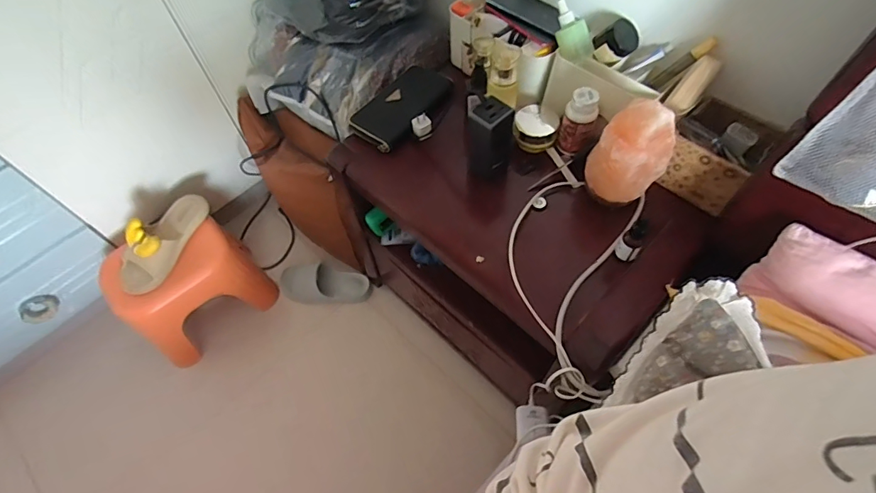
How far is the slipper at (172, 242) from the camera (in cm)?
100.4
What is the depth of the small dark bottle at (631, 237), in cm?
63.9
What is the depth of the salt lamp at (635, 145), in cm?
64.5
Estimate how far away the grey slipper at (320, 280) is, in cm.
121.9
